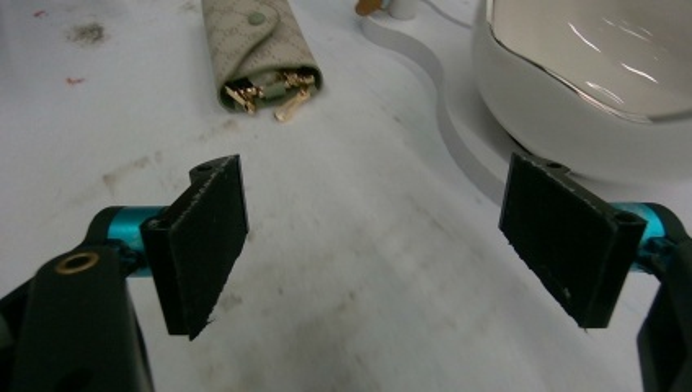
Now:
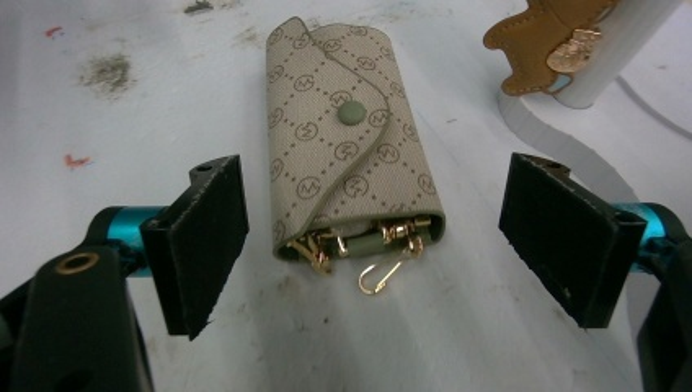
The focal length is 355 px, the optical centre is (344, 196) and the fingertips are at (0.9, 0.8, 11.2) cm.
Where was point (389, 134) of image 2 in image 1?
[281, 31]
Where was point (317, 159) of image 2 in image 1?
[238, 42]
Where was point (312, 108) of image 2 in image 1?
[233, 21]
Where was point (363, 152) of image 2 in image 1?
[264, 35]
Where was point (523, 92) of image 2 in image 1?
[368, 12]
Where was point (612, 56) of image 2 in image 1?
out of view
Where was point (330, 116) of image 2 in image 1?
[244, 23]
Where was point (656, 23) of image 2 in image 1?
out of view
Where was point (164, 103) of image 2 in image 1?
[133, 46]
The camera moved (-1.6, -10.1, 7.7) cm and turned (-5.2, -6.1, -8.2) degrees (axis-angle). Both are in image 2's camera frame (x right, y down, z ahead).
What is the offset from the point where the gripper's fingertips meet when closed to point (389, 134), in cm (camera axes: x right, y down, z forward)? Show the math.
Same point in image 1: (281, 31)
Lens distortion: small
Corrected for the turn = (281, 31) rotated by (5.2, 6.1, 8.2) degrees = (345, -13)
Shift in y = -13 - 134 = -147 px
Pixels from centre = -13 - 196 = -209 px
Depth = (focal length * move down - pixels from centre * move ahead) / shift = (355 * (-10.1) - (-209) * 7.7) / (-147) = (-3585.5 - (-1609.3)) / (-147) = -1976.2 / (-147) = 13.4 cm
Right of the camera = (x - centre x) * depth / focal length = (389 - 344) * 13.4 / 355 = 1.7 cm
Down from the camera = (y - centre y) * depth / focal length = (134 - 196) * 13.4 / 355 = -2.3 cm
From the fingertips = (right, down, depth) - fingertips = (1.7, -2.3, 13.4) - (0.9, 0.8, 11.2) = (0.8, -3.1, 2.2) cm
Between the fingers? no
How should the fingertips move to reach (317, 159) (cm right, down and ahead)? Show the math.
Same point in image 1: (238, 42)
Lens distortion: small
Corrected for the turn = (238, 42) rotated by (5.2, 6.1, 8.2) degrees = (300, -5)
Shift in y = -5 - 159 = -164 px
Pixels from centre = -5 - 196 = -201 px
Depth = (focal length * move down - pixels from centre * move ahead) / shift = (355 * (-10.1) - (-201) * 7.7) / (-164) = (-3585.5 - (-1547.7)) / (-164) = -2037.8 / (-164) = 12.4 cm
Right of the camera = (x - centre x) * depth / focal length = (317 - 344) * 12.4 / 355 = -0.9 cm
Down from the camera = (y - centre y) * depth / focal length = (159 - 196) * 12.4 / 355 = -1.3 cm
From the fingertips = (right, down, depth) - fingertips = (-0.9, -1.3, 12.4) - (0.9, 0.8, 11.2) = (-1.8, -2.1, 1.2) cm
Between the fingers? no
